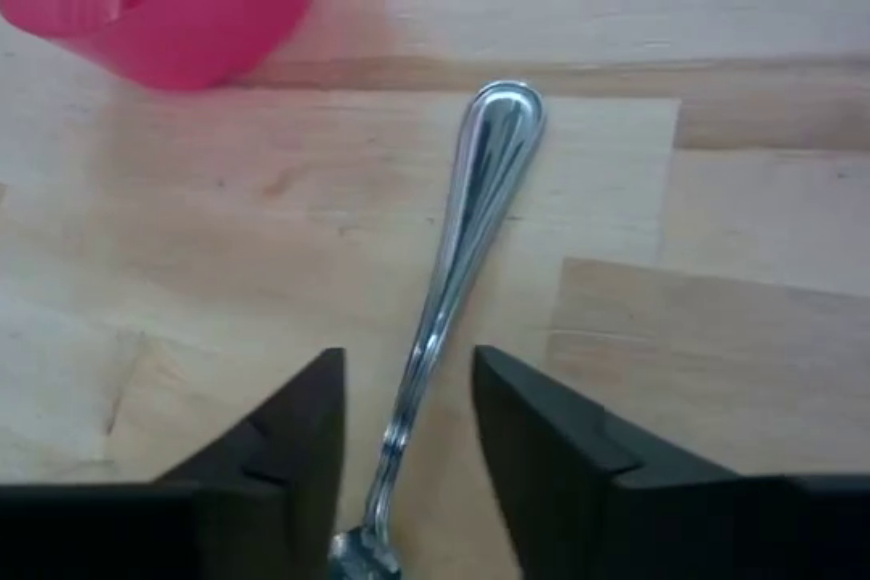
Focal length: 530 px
How far must the end effector travel sideways and vertically to aim directly at the pink bowl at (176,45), in cm? Round it. Use a full sentence. -> For a straight-on approach to the pink bowl, shift the end effector 7 cm left and 7 cm up.
How much more forward travel do the fingers need to be level with the pink bowl, in cm? Round it. Use a full sentence. -> The forward distance from the fingertips along the tool axis to the pink bowl is 8 cm.
